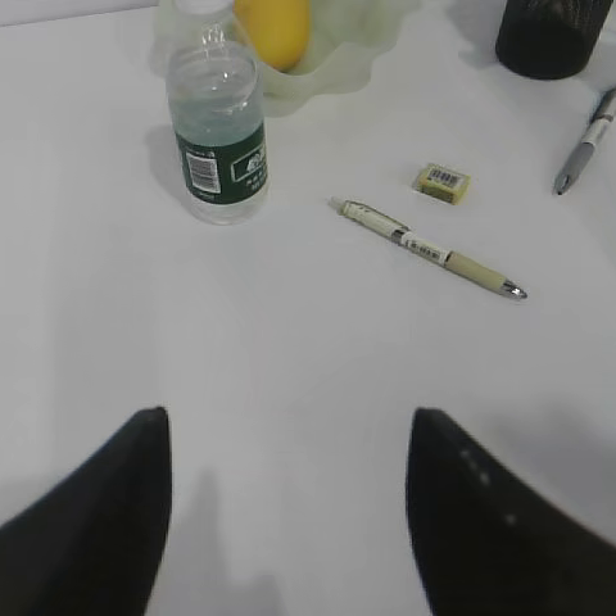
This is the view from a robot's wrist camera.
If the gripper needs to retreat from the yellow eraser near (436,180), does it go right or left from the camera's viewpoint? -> left
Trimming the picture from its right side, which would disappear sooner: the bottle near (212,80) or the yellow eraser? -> the yellow eraser
